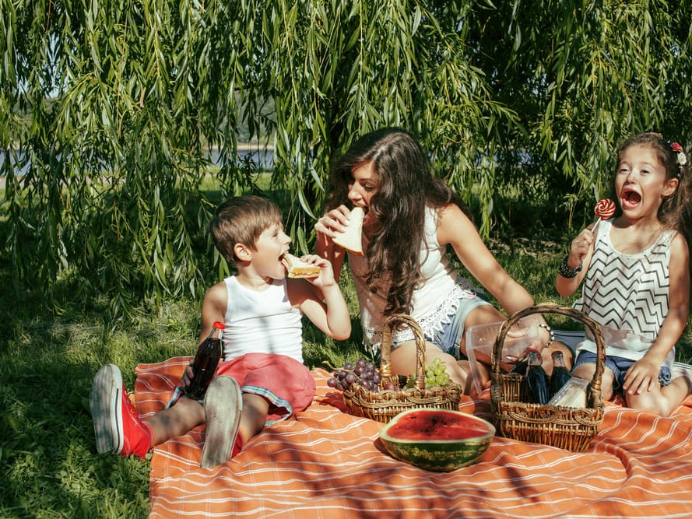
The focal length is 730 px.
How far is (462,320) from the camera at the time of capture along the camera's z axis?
128 inches

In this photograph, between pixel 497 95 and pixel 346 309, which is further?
pixel 497 95

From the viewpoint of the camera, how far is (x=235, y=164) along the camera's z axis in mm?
3883

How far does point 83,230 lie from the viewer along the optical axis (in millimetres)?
3926

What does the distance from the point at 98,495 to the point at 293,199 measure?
5.49 feet

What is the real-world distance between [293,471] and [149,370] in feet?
4.09

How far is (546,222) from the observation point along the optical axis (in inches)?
282

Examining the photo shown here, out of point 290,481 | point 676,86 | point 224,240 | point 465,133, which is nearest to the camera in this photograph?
point 290,481

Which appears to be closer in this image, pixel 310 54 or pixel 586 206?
pixel 310 54

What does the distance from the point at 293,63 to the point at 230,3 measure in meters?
0.46

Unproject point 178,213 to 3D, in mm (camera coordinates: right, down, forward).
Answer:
(-868, -238, 3813)

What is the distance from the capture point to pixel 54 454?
2.60m

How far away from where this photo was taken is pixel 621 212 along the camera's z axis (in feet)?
11.5

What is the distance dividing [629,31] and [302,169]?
2.01m

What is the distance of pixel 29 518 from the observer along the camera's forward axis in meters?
2.22

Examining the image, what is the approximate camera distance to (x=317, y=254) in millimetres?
3321

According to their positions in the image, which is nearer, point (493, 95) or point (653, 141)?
point (653, 141)

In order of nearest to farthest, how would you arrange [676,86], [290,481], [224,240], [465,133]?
[290,481], [224,240], [465,133], [676,86]

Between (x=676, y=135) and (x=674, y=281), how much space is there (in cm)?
199

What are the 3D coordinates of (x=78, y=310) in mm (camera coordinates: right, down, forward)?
(-1651, 312, 4542)

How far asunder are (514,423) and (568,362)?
700mm

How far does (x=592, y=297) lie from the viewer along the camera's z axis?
10.6 feet

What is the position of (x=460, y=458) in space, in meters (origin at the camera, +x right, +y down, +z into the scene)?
(0.38, 0.66, 2.43)
